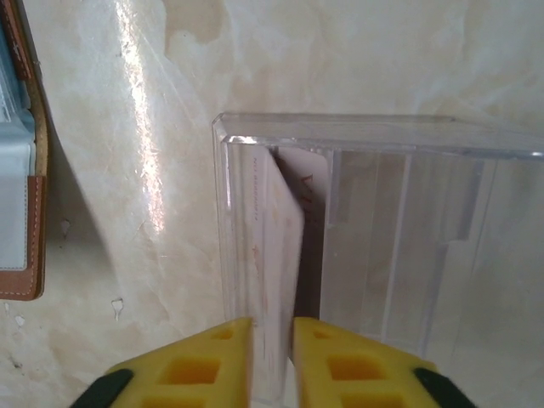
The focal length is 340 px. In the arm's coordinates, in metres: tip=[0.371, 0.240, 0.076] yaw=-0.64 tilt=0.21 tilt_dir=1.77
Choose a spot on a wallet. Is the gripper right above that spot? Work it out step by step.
Wallet: pixel (23, 118)
Spot straight below the gripper: (294, 240)
Gap right in the picture ~ -0.122 m
Gap up in the picture ~ 0.054 m
Picture right, in the arm's axes = (cos(yaw), sin(yaw)) = (cos(-0.64), sin(-0.64)) = (0.802, -0.597)
Picture up, in the arm's axes = (-sin(yaw), cos(yaw)) = (0.597, 0.802)
Move = gap right * picture right + gap up * picture up = -0.122 * (0.802, -0.597) + 0.054 * (0.597, 0.802) = (-0.066, 0.116) m
Goal = tip + move = (0.371, 0.240) + (-0.066, 0.116) = (0.305, 0.356) m
Distance to move = sqrt((-0.066)**2 + 0.116**2) = 0.133 m
Lined up (within 0.02 m)? 0.133 >= 0.02, so no
